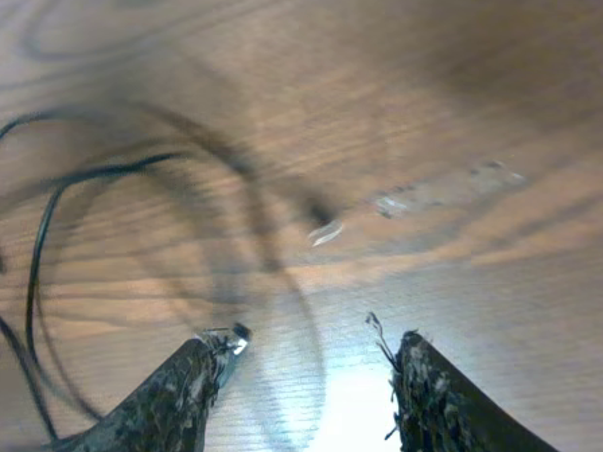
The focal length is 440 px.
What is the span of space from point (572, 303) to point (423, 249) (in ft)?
0.269

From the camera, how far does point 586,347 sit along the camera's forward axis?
0.761 ft

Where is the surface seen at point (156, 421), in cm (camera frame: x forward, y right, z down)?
(6.6, -2.2, 3.0)

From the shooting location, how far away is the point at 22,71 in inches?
14.24

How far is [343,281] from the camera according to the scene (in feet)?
0.896

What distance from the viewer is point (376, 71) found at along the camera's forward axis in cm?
26.8

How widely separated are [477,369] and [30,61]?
409 millimetres

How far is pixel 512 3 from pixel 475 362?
0.669 ft

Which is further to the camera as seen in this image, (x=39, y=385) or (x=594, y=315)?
(x=39, y=385)

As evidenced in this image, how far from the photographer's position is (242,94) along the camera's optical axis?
29.7cm

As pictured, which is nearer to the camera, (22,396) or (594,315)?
(594,315)

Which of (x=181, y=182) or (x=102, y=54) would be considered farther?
(x=102, y=54)

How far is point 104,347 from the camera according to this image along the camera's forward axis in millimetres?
331

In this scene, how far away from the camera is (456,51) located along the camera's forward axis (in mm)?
254

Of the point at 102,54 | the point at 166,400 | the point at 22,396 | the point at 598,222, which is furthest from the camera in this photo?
the point at 22,396

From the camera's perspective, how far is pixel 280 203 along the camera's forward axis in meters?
0.287

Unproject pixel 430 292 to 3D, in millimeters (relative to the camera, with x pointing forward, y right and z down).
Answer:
(257, 75, 39)

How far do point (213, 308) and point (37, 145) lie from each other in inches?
8.17

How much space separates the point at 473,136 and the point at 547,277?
88 mm

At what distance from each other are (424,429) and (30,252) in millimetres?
370

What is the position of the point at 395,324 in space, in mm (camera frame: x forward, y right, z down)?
(263, 56, 59)

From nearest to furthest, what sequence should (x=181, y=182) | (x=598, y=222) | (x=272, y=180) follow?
(x=598, y=222)
(x=272, y=180)
(x=181, y=182)

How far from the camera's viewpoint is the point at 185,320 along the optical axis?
0.309 meters
